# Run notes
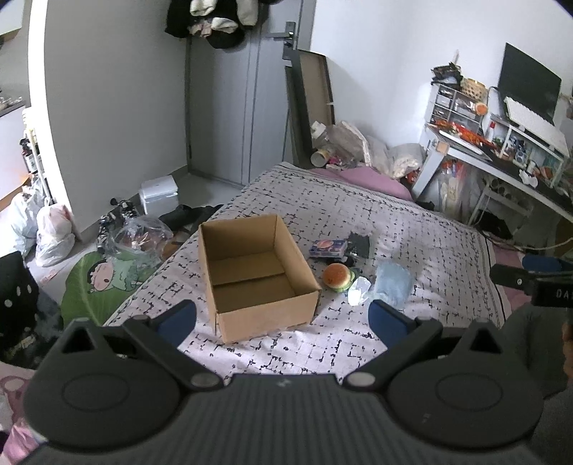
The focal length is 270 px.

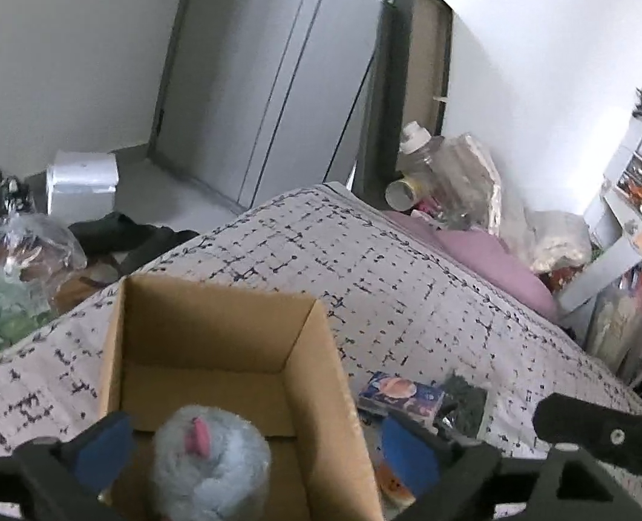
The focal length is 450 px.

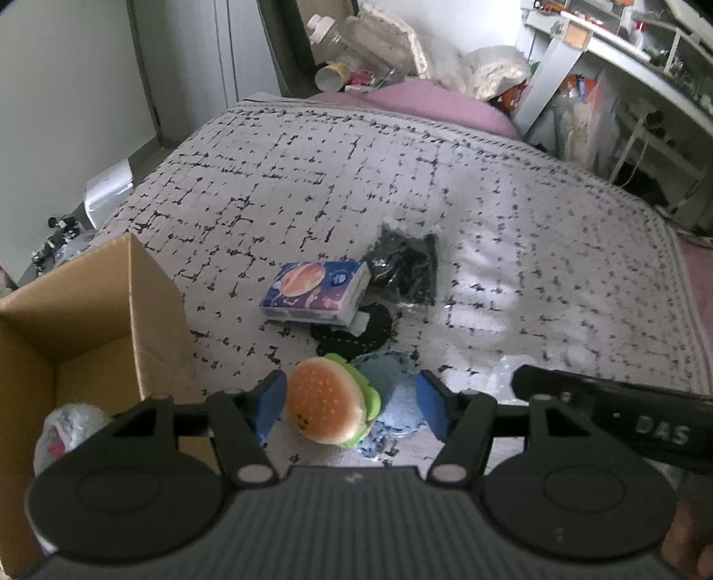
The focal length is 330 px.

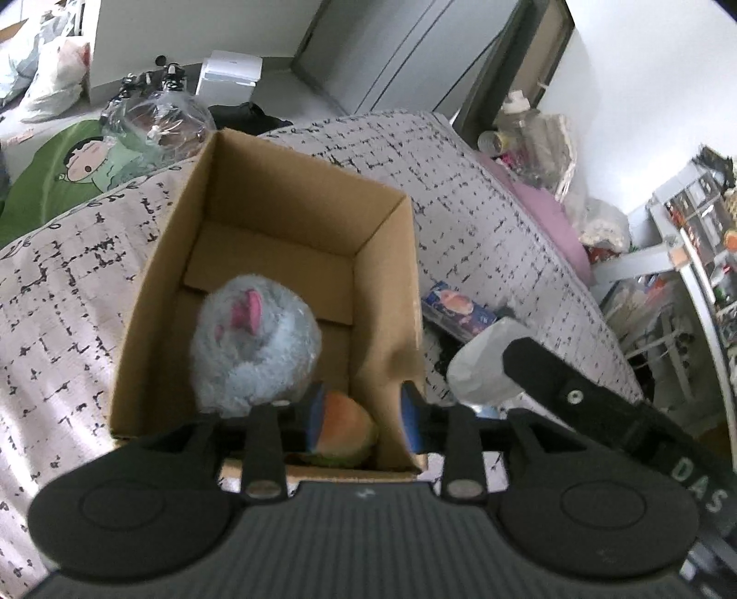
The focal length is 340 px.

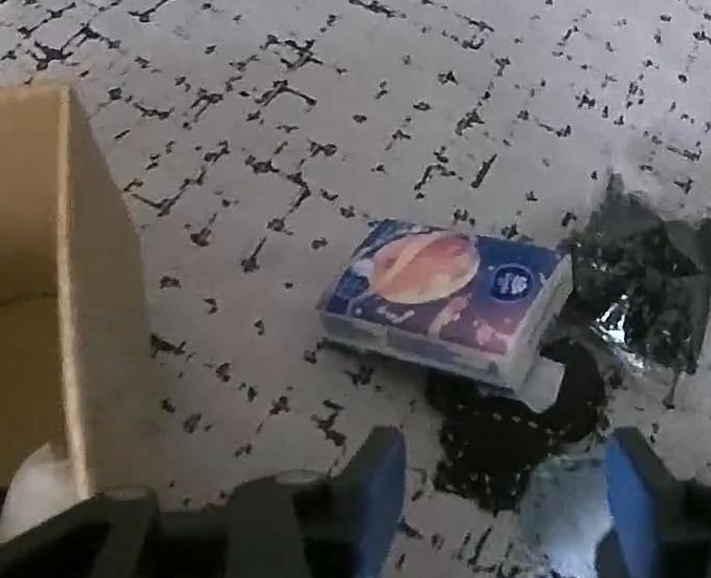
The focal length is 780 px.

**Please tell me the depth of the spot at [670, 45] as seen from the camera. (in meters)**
0.363

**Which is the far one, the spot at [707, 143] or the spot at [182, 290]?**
spot at [707, 143]

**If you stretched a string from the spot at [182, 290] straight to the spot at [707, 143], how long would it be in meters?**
0.243

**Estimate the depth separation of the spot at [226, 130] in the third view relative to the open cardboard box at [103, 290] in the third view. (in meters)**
0.223

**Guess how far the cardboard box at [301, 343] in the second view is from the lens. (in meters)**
0.369

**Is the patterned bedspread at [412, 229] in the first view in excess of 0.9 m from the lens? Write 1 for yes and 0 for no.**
0

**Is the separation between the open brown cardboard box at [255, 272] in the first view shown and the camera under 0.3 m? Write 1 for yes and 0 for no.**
0

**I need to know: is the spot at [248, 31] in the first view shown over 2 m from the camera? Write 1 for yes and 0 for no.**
0

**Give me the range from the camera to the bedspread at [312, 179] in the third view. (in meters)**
0.347

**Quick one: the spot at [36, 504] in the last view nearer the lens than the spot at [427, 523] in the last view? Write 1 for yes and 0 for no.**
1

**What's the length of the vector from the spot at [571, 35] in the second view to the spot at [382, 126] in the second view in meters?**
0.599

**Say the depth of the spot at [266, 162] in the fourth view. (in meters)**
0.222

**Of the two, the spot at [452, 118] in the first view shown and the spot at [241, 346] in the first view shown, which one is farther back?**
spot at [452, 118] in the first view shown

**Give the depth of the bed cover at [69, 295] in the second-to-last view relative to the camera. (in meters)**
0.182

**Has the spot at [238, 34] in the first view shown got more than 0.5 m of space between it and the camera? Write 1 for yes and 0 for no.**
1

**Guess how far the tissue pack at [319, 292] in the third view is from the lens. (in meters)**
0.226

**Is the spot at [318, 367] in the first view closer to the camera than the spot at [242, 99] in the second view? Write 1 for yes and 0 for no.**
1

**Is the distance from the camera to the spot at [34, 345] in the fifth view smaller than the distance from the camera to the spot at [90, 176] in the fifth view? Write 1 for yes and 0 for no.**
0

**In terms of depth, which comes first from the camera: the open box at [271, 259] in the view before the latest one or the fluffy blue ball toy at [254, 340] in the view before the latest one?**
fluffy blue ball toy

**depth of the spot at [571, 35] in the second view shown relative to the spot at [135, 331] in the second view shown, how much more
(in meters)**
0.555

